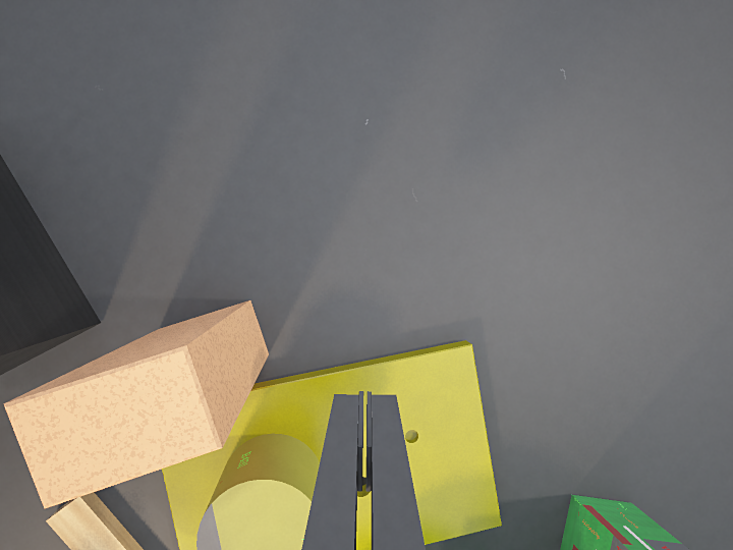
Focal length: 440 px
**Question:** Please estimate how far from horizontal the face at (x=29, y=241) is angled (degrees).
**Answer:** ~90°

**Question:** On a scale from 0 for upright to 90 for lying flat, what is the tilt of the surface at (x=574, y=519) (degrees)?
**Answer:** ~0°

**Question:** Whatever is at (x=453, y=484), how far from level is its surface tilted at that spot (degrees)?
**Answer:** ~0°

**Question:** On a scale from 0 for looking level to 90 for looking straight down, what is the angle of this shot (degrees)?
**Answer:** ~83°

